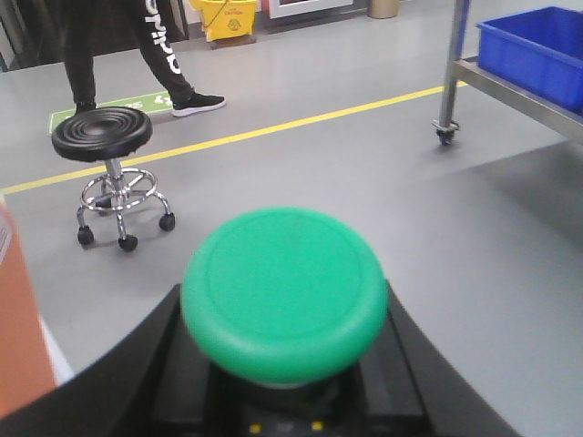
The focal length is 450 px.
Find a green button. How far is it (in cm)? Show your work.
Pixel: (284, 287)
Opposite edges: (182, 296), (386, 296)
Apparent size = 386 - 182 = 204 px
Real size ≈ 3.7 cm
Depth = focal length · real size / apparent size = 450 · 3.7 / 204 = 8.2 cm
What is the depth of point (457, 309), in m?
1.316
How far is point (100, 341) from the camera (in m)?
1.335
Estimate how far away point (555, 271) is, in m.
1.396
